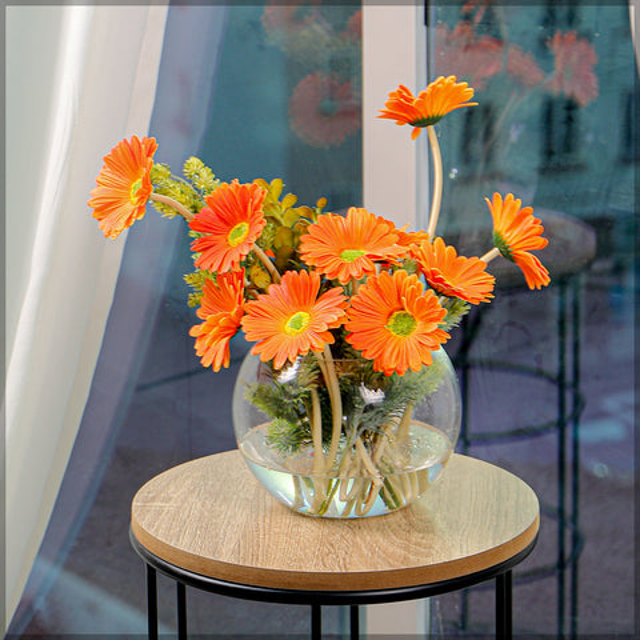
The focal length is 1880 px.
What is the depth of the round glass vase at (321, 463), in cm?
162.7
